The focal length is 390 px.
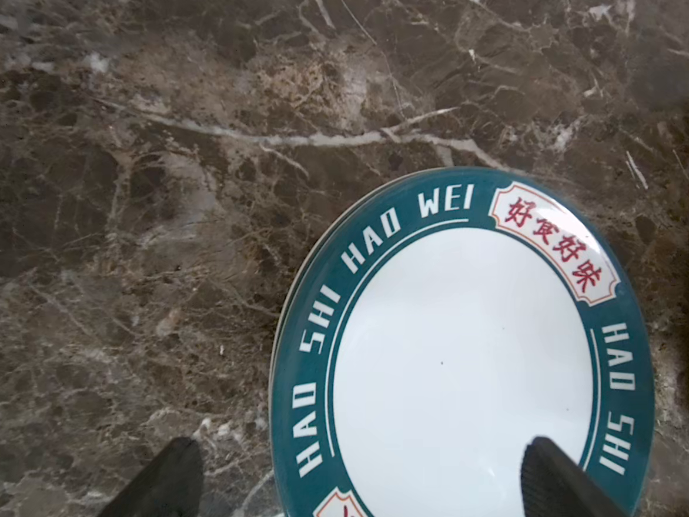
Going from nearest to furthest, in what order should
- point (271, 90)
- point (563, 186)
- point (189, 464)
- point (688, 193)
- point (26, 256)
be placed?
point (189, 464) < point (26, 256) < point (271, 90) < point (563, 186) < point (688, 193)

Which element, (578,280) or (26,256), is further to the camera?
(578,280)

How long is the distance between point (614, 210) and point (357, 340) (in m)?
0.185

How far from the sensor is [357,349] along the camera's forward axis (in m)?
0.168

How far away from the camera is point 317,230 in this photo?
19.1cm

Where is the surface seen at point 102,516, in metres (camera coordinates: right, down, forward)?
(-0.042, 0.042, 0.073)

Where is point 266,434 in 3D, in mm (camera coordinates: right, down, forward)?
(-34, 72, 180)

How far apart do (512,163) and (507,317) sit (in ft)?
0.278

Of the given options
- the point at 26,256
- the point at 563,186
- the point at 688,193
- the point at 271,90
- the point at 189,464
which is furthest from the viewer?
the point at 688,193

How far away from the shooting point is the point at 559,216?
0.187 m

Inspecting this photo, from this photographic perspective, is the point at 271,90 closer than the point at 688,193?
Yes

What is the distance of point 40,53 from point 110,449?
0.153 metres

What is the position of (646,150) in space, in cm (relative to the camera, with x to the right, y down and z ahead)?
(19.8, -6.6, 24.7)

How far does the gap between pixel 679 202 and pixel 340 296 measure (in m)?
0.245

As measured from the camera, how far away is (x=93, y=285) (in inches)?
6.52

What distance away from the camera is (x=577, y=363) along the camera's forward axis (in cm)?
19.7

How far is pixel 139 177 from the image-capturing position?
0.172 metres

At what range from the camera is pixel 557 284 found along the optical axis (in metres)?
0.196

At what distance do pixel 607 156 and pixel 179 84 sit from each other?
0.247 meters

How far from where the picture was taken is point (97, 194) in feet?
0.550

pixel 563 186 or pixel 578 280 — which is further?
pixel 563 186

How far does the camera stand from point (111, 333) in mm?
166

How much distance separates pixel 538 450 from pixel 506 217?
0.391 ft
